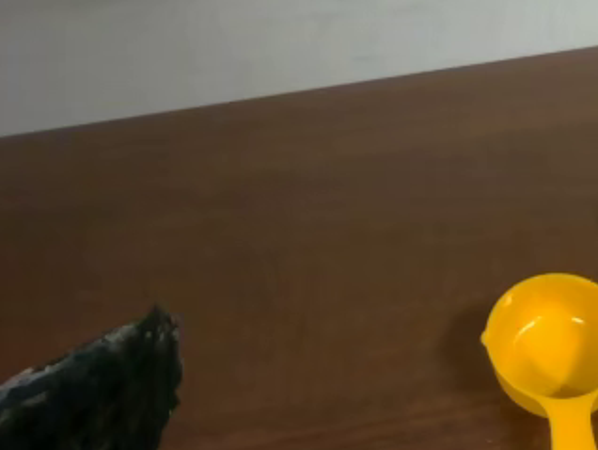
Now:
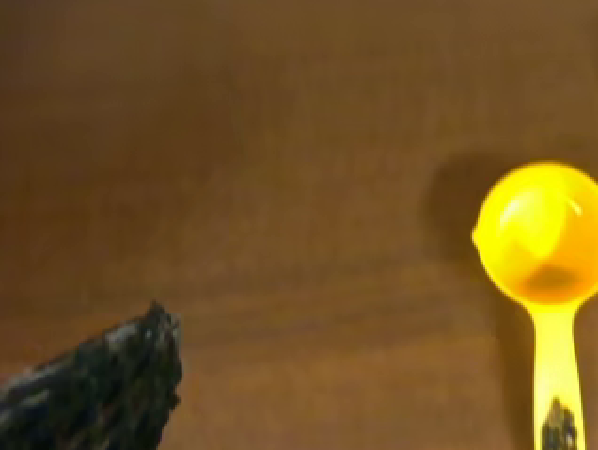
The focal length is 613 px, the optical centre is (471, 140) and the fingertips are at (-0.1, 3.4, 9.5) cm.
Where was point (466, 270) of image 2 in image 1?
[480, 399]
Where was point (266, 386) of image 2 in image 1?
out of view
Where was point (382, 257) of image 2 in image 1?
[396, 390]
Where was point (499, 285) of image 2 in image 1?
[510, 384]
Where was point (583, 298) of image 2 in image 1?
out of view
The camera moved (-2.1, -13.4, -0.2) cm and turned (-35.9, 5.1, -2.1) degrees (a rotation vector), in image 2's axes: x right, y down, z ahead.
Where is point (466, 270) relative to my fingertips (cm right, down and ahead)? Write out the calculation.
Same point in image 1: (480, 399)
Lens distortion: small
With the camera's turn undone = (480, 399) rotated by (35.9, -5.1, 2.1) degrees = (423, -2)
Parallax in y = -2 − 270 = -272 px
Pixels from centre = -2 − 140 = -142 px
Depth = (focal length × move down − pixels from centre × move ahead) ÷ parallax = (613 × (-13.4) − (-142) × (-0.2)) ÷ (-272) = (-8214.2 − 28.4) ÷ (-272) = -8242.6 ÷ (-272) = 30.3 cm
Right of the camera = (x − centre x) × depth ÷ focal length = (466 − 471) × 30.3 ÷ 613 = -0.2 cm
Down from the camera = (y − centre y) × depth ÷ focal length = (270 − 140) × 30.3 ÷ 613 = 6.4 cm
From the fingertips = (right, down, depth) − fingertips = (-0.2, 6.4, 30.3) − (-0.1, 3.4, 9.5) = (-0.1, 3.0, 20.8) cm
Is that point where the fingertips would close? no
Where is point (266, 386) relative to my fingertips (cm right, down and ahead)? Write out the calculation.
Same point in image 1: out of view, so can't triangulate
Depth ≈ 28.5 cm
Right of the camera = (x − centre x) × depth ÷ focal length = (266 − 471) × 28.5 ÷ 613 = -9.5 cm
Down from the camera = (y − centre y) × depth ÷ focal length = (386 − 140) × 28.5 ÷ 613 = 11.4 cm
From the fingertips = (right, down, depth) − fingertips = (-9.5, 11.4, 28.5) − (-0.1, 3.4, 9.5) = (-9.4, 8.0, 19.0) cm
Is that point where the fingertips would close? no
